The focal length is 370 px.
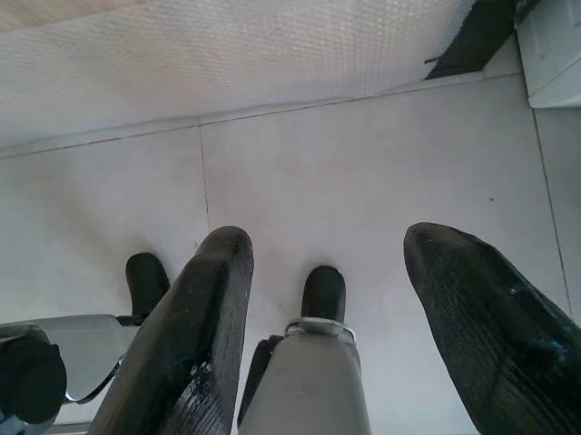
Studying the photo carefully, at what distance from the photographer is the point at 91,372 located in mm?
387

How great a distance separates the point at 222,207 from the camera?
0.654 meters

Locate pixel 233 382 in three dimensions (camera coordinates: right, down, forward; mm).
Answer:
(-12, 36, 77)

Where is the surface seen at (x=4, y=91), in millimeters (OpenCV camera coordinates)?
(-402, -173, 511)

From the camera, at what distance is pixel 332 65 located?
1.730 ft

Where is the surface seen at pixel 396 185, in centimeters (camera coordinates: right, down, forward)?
(18.1, -4.8, 61.8)

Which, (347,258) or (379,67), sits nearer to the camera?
(379,67)

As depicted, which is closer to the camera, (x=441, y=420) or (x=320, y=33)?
(x=320, y=33)

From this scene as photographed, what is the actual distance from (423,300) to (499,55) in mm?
659

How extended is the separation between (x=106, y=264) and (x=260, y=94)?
0.422 m

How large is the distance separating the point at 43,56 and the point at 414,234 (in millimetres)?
519

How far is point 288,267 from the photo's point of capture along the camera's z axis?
2.096ft

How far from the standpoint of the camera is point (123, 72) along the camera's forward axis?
0.487m

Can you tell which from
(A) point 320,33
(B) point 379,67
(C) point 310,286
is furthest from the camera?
(C) point 310,286

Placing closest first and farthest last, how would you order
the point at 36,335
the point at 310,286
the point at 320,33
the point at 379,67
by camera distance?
the point at 36,335
the point at 320,33
the point at 379,67
the point at 310,286

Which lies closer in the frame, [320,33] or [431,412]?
[320,33]

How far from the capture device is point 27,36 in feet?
1.333

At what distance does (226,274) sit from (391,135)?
23.40 inches

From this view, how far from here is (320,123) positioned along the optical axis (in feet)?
2.074

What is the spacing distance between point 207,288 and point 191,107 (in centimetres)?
63.1

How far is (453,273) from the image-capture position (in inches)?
2.92

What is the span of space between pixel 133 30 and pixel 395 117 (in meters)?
0.415

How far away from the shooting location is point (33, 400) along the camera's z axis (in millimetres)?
304
